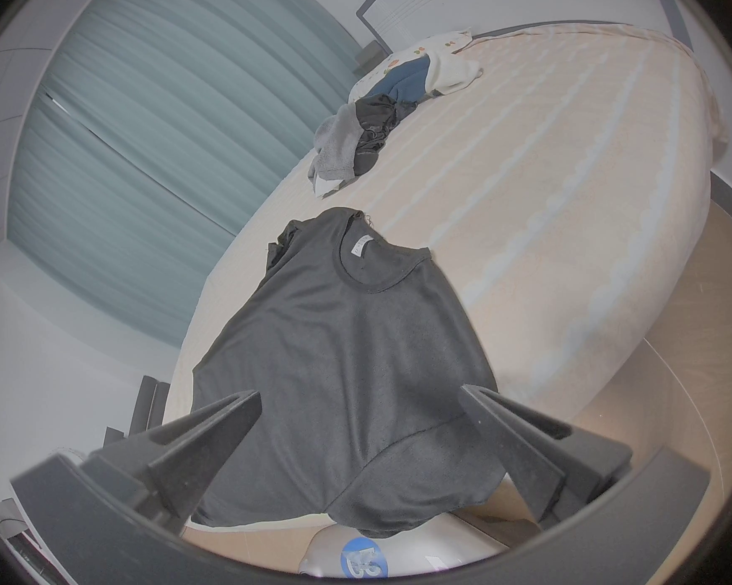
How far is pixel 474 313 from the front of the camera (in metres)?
0.157

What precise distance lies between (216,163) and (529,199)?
1.799 m

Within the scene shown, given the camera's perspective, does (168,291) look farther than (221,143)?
Yes

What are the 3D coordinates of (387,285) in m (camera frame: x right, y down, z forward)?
(0.022, -0.007, 0.223)

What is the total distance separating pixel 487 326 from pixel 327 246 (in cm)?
26.6

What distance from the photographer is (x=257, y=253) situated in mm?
652

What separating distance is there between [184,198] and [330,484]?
193.6cm

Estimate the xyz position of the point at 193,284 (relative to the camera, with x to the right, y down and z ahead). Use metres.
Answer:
(-1.614, -0.058, 1.692)

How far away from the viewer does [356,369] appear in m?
0.201

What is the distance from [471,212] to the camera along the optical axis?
200 mm

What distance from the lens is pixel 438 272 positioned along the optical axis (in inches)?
7.42

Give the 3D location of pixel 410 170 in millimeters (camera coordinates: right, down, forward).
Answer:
(72, -192, 311)

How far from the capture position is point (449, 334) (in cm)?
15.9

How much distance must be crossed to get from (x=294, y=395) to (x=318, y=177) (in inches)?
17.69

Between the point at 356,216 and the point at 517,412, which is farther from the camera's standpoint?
the point at 356,216

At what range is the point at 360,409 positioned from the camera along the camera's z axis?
176mm

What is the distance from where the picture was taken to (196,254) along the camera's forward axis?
1.535 meters

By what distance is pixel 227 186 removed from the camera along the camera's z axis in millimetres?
1322

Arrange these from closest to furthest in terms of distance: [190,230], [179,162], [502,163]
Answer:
[502,163] → [179,162] → [190,230]

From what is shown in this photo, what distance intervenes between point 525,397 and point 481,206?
173 mm

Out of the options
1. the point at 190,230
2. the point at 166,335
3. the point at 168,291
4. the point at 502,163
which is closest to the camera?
the point at 502,163

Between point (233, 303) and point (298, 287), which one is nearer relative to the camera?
point (298, 287)

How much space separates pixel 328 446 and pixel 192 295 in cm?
228.9
